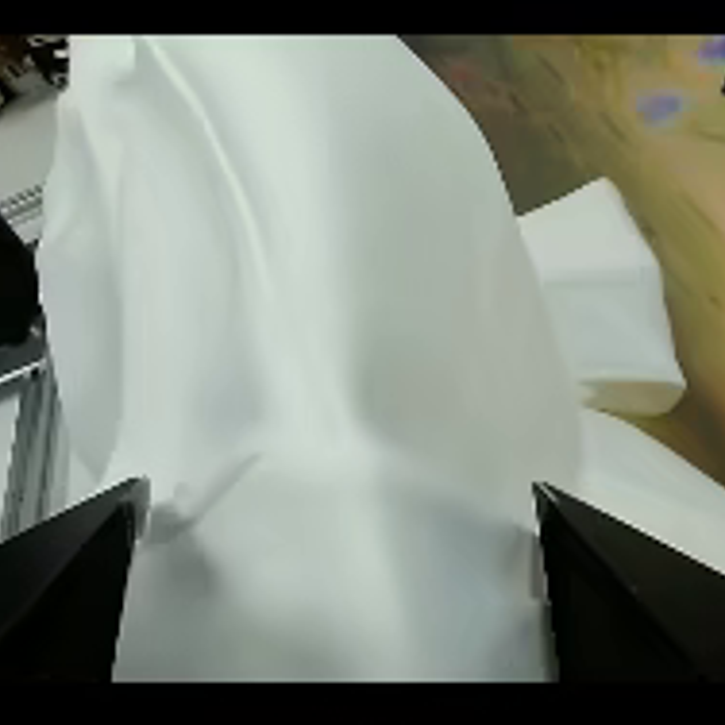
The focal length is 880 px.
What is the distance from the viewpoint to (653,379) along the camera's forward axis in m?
0.434

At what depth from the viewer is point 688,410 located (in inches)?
17.15

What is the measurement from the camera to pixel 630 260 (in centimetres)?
51.0

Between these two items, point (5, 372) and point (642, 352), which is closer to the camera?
point (642, 352)

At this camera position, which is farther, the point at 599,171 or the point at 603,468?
the point at 599,171

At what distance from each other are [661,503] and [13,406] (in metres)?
0.482

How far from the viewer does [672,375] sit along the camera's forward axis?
0.438m

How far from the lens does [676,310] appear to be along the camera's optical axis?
0.487 metres

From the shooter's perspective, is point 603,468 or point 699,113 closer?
point 603,468

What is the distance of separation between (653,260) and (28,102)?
3.020 feet

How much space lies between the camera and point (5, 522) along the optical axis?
1.843 ft

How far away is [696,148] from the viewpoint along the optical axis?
584 millimetres

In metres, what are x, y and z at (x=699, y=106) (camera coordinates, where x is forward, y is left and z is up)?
(0.615, -0.227, 0.172)

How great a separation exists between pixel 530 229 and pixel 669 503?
0.769 feet

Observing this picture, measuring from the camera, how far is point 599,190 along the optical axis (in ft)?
1.854

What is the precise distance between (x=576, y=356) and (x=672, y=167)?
0.670ft

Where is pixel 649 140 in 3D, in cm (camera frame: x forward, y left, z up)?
(61.1, -19.3, 14.9)

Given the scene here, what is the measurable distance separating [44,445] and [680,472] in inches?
16.64

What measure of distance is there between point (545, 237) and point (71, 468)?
13.38 inches

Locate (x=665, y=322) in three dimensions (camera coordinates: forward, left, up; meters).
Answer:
(0.475, -0.160, 0.021)

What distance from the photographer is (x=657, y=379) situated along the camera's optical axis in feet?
1.425
